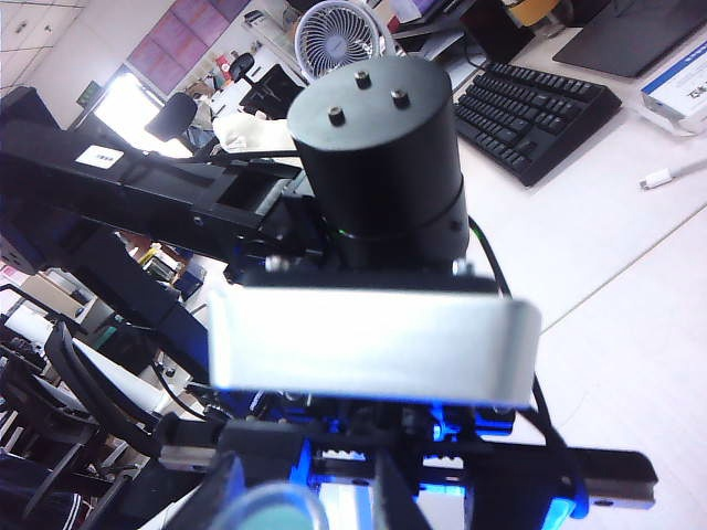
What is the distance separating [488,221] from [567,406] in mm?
289

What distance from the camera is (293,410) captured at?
6.76 inches

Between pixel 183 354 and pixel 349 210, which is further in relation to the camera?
pixel 183 354

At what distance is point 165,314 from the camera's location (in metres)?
0.468

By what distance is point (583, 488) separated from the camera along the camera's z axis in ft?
0.480

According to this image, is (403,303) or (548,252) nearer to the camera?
(403,303)

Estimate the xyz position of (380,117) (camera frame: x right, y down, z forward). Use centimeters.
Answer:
(0.7, -5.0, 17.3)

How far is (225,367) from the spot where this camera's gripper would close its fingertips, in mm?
24

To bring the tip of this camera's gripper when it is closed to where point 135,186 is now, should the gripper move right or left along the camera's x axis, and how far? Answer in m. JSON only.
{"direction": "left", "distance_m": 0.121}

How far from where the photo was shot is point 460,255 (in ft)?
0.696

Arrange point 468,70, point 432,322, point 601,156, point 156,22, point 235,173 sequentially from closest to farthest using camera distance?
point 432,322 → point 235,173 → point 601,156 → point 468,70 → point 156,22

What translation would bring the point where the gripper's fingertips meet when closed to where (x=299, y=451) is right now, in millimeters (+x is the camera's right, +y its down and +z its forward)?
(-10, 21, 60)

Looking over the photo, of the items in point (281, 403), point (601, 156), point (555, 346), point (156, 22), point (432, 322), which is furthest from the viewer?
point (156, 22)

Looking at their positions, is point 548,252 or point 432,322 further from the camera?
point 548,252

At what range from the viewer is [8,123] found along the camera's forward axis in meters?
0.341

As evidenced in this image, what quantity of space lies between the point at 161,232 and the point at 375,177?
0.189 metres

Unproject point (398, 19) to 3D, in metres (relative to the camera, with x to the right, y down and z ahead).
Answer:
(0.089, -0.568, 1.174)

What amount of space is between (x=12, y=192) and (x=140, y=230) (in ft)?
0.384

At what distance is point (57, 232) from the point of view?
38.9 centimetres

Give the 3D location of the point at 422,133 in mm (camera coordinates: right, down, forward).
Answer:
(21, -43, 165)

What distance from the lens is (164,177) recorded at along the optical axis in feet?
0.955

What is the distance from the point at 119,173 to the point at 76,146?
0.050m

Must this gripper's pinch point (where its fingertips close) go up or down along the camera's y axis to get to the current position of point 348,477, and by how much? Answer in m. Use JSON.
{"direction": "down", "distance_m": 0.032}

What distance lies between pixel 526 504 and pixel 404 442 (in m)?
0.039

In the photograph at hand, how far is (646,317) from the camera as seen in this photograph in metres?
0.374

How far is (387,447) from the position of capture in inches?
6.34

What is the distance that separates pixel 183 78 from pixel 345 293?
6.150 metres
